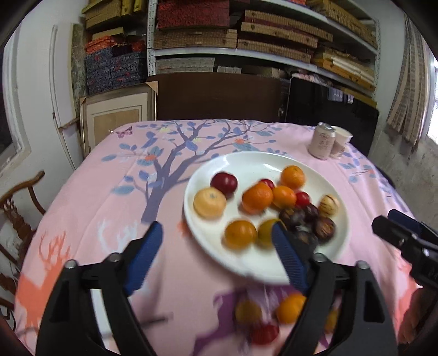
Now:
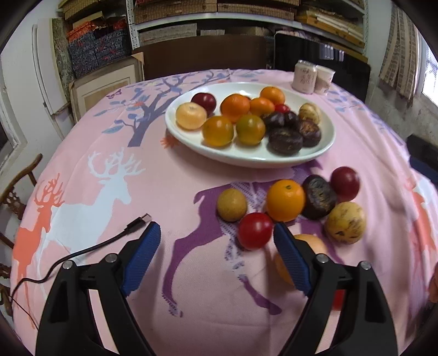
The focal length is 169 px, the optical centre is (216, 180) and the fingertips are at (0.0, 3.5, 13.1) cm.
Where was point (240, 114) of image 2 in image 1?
[262, 207]
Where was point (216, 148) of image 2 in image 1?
[236, 251]
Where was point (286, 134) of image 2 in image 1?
[304, 234]
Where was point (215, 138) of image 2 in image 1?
[237, 244]
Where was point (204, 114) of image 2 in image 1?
[224, 201]
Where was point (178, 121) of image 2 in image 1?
[196, 206]
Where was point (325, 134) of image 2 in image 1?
[340, 229]
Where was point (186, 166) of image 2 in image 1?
[204, 263]
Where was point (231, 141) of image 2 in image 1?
[251, 240]
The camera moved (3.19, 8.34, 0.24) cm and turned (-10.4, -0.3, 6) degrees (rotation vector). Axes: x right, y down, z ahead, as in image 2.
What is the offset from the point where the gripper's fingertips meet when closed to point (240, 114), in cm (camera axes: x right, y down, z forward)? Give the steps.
Same point in image 1: (262, 207)
Lens distortion: too large to triangulate
Depth by eye ≈ 22.1 cm
Right of the camera ≈ 3.4 cm
Down from the camera ≈ -9.2 cm
Offset = (right, down, depth) − fingertips = (3.4, -9.2, 22.1) − (0.0, 3.5, 13.1) = (3.4, -12.7, 9.0) cm
Between the fingers? no
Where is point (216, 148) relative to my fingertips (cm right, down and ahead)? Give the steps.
Same point in image 1: (236, 251)
Lens distortion: small
Without the rotation = (236, 251) rotated by (10.4, 0.3, -6) degrees = (241, 215)
Parallax in y = 215 − 148 = 67 px
Pixels from centre = 215 − 180 = 35 px
Depth = (focal length × move down − pixels from centre × move ahead) / parallax = (169 × 8.34 − 35 × 0.24) / 67 = (1409.46 − 8.4) / 67 = 1401.06 / 67 = 20.9 cm
Right of the camera = (x − centre x) × depth / focal length = (216 − 216) × 20.9 / 169 = 0.0 cm
Down from the camera = (y − centre y) × depth / focal length = (148 − 180) × 20.9 / 169 = -4.0 cm
Offset = (right, down, depth) − fingertips = (0.0, -4.0, 20.9) − (0.0, 3.5, 13.1) = (0.0, -7.5, 7.8) cm
Between the fingers? no
